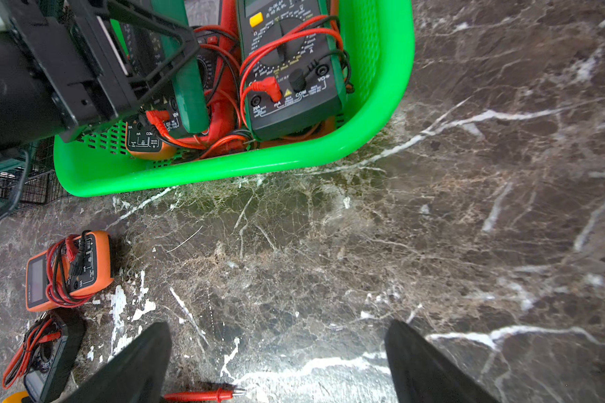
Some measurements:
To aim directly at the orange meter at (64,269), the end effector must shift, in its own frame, down.
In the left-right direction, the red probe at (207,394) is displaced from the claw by 7.9 centimetres left.
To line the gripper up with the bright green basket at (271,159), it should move 0.5 centimetres left and 4.3 centimetres up.
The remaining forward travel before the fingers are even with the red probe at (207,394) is 7.7 centimetres.
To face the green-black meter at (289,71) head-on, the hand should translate 0.8 centimetres right and 9.5 centimetres up.
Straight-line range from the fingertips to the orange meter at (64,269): 38.2 centimetres.
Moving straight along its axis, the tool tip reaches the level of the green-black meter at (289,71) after 14.1 centimetres.
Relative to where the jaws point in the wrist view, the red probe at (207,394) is 20.1 centimetres down.
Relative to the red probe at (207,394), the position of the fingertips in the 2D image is higher.
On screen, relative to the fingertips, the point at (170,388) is lower.
